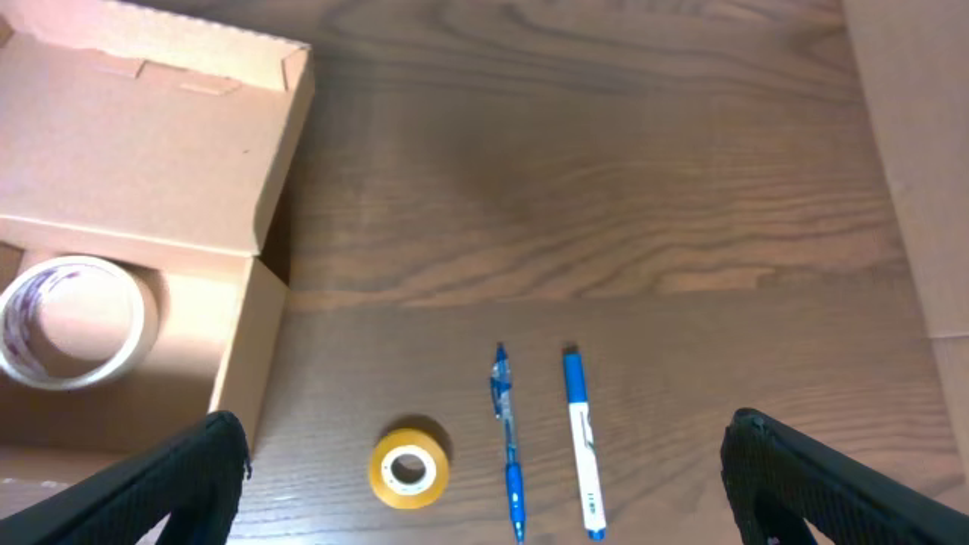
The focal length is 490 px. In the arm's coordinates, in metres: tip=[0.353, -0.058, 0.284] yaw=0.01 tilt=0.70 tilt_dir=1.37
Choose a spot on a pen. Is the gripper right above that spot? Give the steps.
Pen: pixel (500, 370)
Going straight down, the gripper lands at: (415, 412)
Gap right in the picture ≈ 0.065 m
Gap up in the picture ≈ 0.032 m
Picture right, in the arm's axes = (cos(yaw), sin(yaw)) = (cos(0.01), sin(0.01)) = (1.000, 0.010)
Picture up, in the arm's axes = (-sin(yaw), cos(yaw)) = (-0.010, 1.000)
Move = gap right × picture right + gap up × picture up = 0.065 × (1.000, 0.010) + 0.032 × (-0.010, 1.000) = (0.065, 0.033) m
New position = tip + move = (0.353, -0.058) + (0.065, 0.033) = (0.418, -0.025) m
Length of the move = √(0.065² + 0.033²) = 0.073 m
Lined up (within 0.02 m)? 0.073 ≥ 0.02, so no
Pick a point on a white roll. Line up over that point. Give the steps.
White roll: pixel (24, 376)
Going straight down, the gripper lands at: (415, 412)
Gap right in the picture ≈ -0.251 m
Gap up in the picture ≈ 0.023 m
Picture right, in the arm's axes = (cos(yaw), sin(yaw)) = (cos(0.01), sin(0.01)) = (1.000, 0.010)
Picture up, in the arm's axes = (-sin(yaw), cos(yaw)) = (-0.010, 1.000)
Move = gap right × picture right + gap up × picture up = -0.251 × (1.000, 0.010) + 0.023 × (-0.010, 1.000) = (-0.251, 0.020) m
New position = tip + move = (0.353, -0.058) + (-0.251, 0.020) = (0.102, -0.038) m
Length of the move = √((-0.251)² + 0.020²) = 0.252 m
Lined up before moving (within 0.02 m)? 0.252 ≥ 0.02, so no
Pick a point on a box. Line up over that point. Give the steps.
Box: pixel (156, 97)
Going straight down, the gripper lands at: (415, 412)
Gap right in the picture ≈ -0.179 m
Gap up in the picture ≈ 0.199 m
Picture right, in the arm's axes = (cos(yaw), sin(yaw)) = (cos(0.01), sin(0.01)) = (1.000, 0.010)
Picture up, in the arm's axes = (-sin(yaw), cos(yaw)) = (-0.010, 1.000)
Move = gap right × picture right + gap up × picture up = -0.179 × (1.000, 0.010) + 0.199 × (-0.010, 1.000) = (-0.181, 0.197) m
New position = tip + move = (0.353, -0.058) + (-0.181, 0.197) = (0.172, 0.139) m
Length of the move = √((-0.181)² + 0.197²) = 0.268 m
Lined up before moving (within 0.02 m)? 0.268 ≥ 0.02, so no
